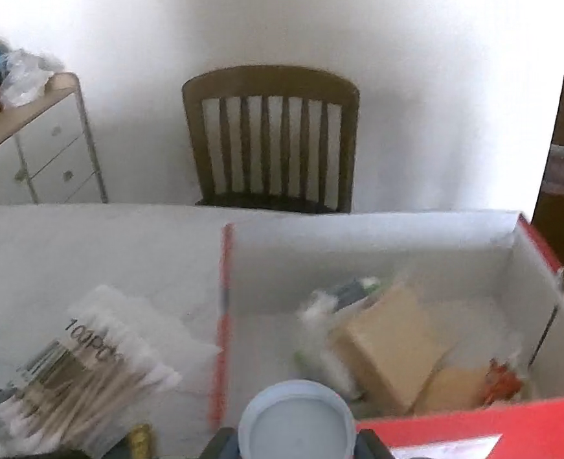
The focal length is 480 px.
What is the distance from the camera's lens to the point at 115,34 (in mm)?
1176

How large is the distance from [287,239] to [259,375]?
121mm

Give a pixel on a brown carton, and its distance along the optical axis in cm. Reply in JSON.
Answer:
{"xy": [393, 341], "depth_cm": 34.5}

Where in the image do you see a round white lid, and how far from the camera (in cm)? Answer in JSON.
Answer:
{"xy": [296, 435], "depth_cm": 13.5}

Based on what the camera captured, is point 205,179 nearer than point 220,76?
No

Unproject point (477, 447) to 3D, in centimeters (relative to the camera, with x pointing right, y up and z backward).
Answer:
(12.6, -13.5, -26.6)

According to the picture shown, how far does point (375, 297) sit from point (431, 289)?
0.095 meters

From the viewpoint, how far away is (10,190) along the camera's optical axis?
1013 mm

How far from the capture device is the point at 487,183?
48.32 inches

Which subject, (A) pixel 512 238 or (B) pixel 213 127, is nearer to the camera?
(A) pixel 512 238

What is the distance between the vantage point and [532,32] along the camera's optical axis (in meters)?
0.973

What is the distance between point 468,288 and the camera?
1.515 feet

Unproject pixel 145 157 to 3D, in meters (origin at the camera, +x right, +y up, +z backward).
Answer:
(-0.402, 0.222, -1.385)

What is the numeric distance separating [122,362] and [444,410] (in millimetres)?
241

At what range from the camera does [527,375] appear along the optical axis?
374mm

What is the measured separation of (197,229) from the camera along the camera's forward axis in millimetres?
607

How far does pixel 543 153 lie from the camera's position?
44.73 inches

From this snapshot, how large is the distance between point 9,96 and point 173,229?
0.900 meters

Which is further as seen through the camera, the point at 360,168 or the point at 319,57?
the point at 360,168
